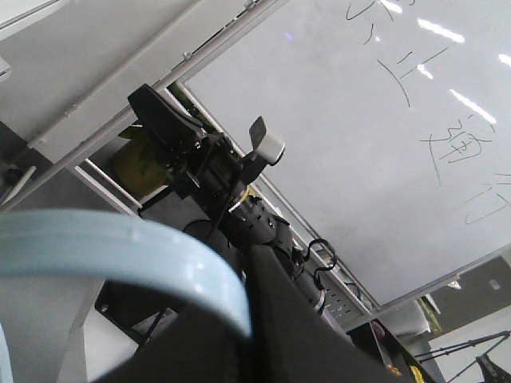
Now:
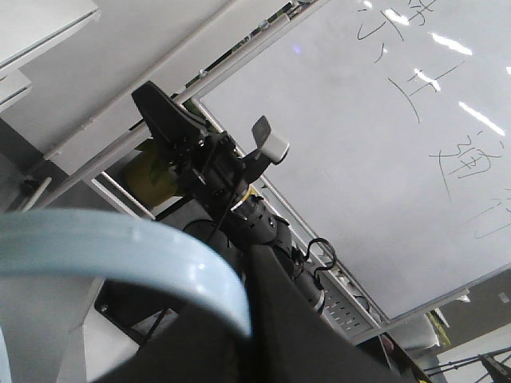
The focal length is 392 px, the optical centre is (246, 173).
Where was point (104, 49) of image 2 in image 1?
[87, 32]
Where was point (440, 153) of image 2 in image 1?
[430, 138]
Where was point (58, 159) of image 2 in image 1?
[42, 147]
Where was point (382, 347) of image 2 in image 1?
[372, 334]
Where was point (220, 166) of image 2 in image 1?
moved
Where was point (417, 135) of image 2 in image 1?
[407, 119]
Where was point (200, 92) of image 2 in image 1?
[184, 75]
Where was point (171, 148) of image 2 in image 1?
moved
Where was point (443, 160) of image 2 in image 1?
[434, 145]
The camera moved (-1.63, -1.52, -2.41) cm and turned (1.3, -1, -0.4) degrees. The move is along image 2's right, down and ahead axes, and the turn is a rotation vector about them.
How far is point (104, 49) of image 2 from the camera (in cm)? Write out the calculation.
In image 1: (87, 32)
Lens distortion: small
Corrected for the turn = (87, 32) rotated by (-1.3, 1, 0.4) degrees = (97, 42)
Parallax in x = 97 - 104 = -7 px, too small to triangulate
Depth by eye ~ 133.8 cm
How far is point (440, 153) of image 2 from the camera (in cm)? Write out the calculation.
In image 1: (430, 138)
Lens distortion: small
Corrected for the turn = (430, 138) rotated by (-1.3, 1, 0.4) degrees = (438, 148)
Parallax in y = 148 - 153 = -5 px, too small to triangulate
Depth by eye ~ 117.2 cm
